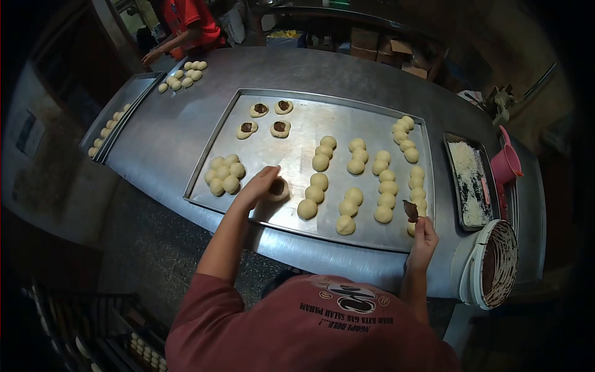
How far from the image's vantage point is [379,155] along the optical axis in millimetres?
487

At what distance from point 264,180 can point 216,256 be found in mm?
187

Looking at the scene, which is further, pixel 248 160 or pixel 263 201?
pixel 248 160

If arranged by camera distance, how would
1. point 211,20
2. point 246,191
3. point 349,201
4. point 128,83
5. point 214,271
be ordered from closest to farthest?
point 214,271 < point 246,191 < point 349,201 < point 211,20 < point 128,83

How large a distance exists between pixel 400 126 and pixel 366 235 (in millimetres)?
363

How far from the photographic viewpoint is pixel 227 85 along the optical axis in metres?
0.71

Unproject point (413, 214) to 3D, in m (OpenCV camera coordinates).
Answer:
(0.193, 0.052, 0.258)

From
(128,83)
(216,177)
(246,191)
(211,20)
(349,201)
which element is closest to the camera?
(246,191)

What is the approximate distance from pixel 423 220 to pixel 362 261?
19.6 cm

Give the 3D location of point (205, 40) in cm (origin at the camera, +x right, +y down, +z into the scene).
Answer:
(-54.7, -89.1, 86.9)

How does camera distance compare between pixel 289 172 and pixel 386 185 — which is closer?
pixel 386 185

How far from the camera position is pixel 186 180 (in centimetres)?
55.4

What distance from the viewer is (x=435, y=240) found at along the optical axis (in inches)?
10.19

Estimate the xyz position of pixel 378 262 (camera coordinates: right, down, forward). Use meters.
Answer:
(0.211, 0.197, 0.403)

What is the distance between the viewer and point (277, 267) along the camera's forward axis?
126.0cm

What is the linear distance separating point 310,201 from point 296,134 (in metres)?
0.22

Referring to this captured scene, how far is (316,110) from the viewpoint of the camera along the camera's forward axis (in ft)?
1.96

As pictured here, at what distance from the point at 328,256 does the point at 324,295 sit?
7.77 inches

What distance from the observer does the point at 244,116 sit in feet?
1.99

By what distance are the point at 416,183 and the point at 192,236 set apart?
5.272ft

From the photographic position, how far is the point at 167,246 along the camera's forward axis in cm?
140.8

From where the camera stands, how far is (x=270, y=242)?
44.8 cm
